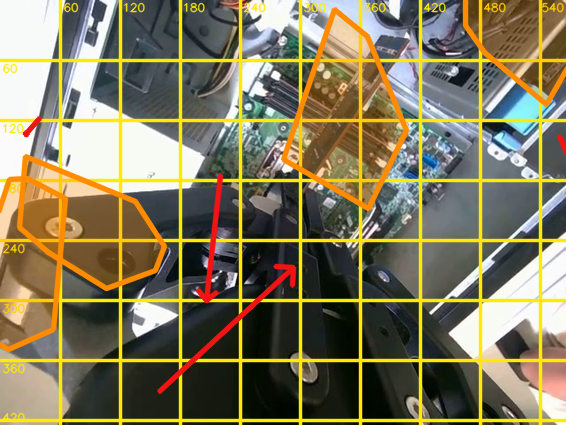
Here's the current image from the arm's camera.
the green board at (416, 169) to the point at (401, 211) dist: 6.0 centimetres
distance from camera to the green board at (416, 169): 39.5 centimetres
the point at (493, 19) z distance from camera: 27.6 centimetres
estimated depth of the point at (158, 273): 9.1 centimetres
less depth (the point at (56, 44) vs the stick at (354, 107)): The stick at (354, 107)
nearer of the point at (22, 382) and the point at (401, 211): The point at (401, 211)
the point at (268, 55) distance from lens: 34.4 centimetres
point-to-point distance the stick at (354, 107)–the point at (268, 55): 22.3 centimetres
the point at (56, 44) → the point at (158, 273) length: 18.4 centimetres
